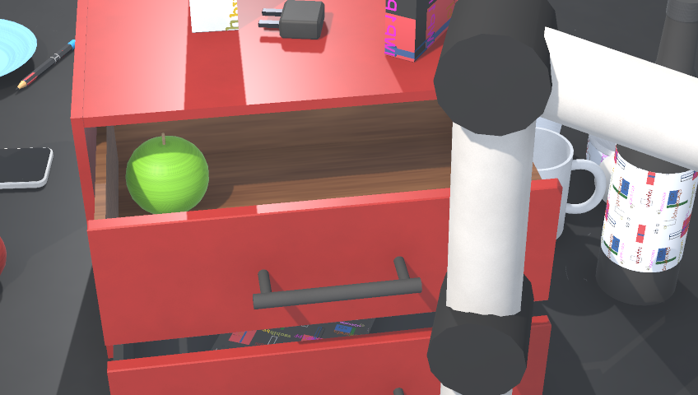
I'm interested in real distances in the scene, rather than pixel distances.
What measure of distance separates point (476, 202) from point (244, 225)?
0.643ft

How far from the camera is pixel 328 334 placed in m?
1.051

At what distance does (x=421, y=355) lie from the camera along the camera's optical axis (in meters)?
0.915

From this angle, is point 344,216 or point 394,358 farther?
point 394,358

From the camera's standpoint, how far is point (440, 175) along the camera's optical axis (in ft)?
3.470

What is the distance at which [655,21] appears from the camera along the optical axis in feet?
5.206

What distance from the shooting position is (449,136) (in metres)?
1.111

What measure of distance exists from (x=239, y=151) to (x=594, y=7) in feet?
2.359

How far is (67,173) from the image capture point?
1293 millimetres

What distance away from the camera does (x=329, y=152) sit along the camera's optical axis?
1.087 m

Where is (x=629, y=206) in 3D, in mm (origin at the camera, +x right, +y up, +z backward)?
(250, -8, -1063)

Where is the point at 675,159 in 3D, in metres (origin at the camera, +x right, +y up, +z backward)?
(0.180, 0.021, -0.656)

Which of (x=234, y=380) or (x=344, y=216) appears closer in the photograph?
(x=344, y=216)

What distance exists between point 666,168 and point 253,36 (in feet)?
1.226

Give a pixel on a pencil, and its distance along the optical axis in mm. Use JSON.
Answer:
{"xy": [46, 65], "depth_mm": 1471}

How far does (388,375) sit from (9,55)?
79.9 cm

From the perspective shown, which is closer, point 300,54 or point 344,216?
point 344,216

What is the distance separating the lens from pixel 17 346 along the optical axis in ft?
3.507
